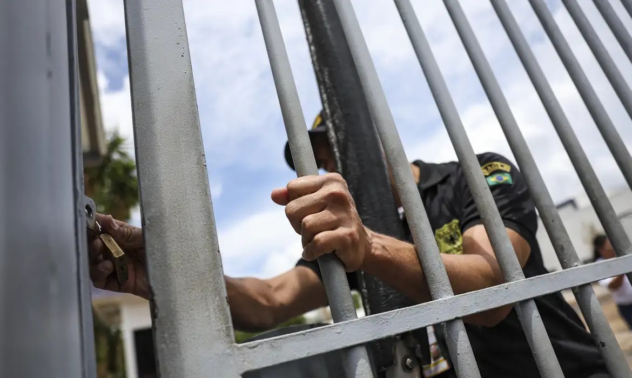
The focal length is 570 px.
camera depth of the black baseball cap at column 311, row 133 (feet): 4.8
